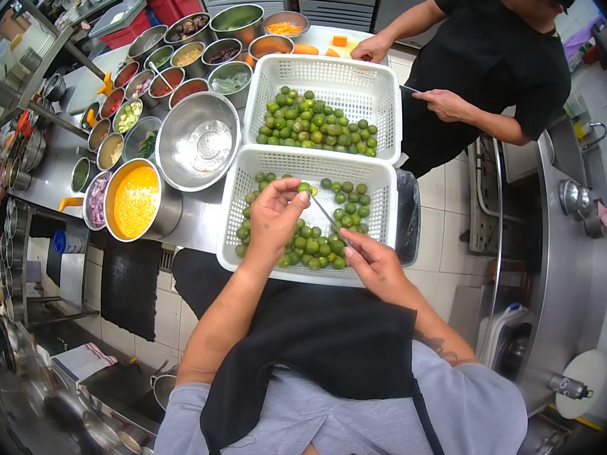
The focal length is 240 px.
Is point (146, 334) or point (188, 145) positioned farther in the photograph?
point (146, 334)

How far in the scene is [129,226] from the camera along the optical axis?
0.477 m

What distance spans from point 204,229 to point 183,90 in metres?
0.392

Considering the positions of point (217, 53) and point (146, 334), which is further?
point (146, 334)

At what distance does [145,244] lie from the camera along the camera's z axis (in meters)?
1.339

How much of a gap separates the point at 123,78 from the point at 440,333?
3.826 ft

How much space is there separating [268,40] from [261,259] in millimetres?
579

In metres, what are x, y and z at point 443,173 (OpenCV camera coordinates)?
(0.978, -0.370, 1.446)

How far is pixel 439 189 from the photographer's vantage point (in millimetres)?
1438

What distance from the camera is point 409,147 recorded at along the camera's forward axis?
104.6 cm

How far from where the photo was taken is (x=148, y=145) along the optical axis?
56.5 cm

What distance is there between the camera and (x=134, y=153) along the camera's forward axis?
574 millimetres

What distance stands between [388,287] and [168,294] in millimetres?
1480

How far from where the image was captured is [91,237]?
1.352m

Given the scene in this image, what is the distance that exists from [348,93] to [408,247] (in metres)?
0.661

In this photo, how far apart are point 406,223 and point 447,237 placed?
2.179ft

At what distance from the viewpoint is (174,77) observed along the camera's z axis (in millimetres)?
545

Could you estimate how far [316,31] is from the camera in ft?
2.032

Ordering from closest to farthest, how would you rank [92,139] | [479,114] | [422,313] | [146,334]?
[422,313] → [479,114] → [92,139] → [146,334]

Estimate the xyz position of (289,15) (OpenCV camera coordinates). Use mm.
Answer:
(-41, -696, 559)

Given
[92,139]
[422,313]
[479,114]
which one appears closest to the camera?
[422,313]

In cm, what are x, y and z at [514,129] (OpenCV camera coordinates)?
(57.1, -25.5, 41.4)

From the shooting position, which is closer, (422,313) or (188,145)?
(422,313)
